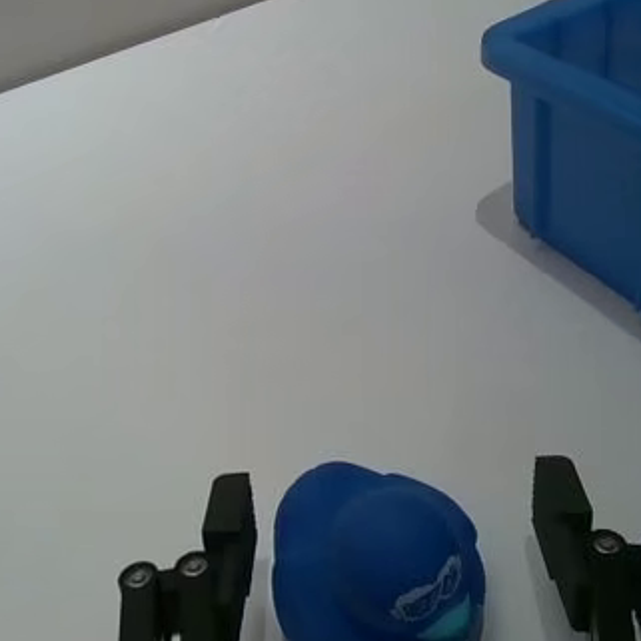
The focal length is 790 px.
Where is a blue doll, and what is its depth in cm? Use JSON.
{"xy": [376, 556], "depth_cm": 15.0}
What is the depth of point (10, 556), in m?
0.205
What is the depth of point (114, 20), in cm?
44.4
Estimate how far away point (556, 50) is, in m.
0.255
